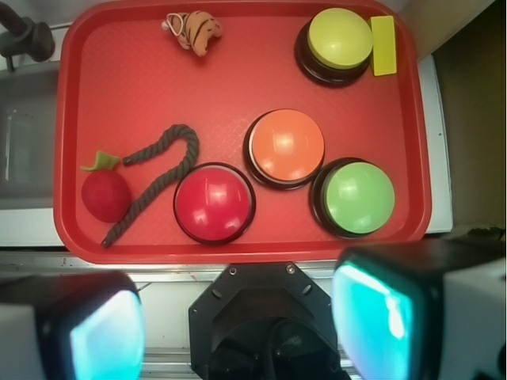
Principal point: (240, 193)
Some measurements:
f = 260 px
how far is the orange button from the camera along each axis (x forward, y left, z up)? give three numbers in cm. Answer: (25.6, -4.4, 4.8)
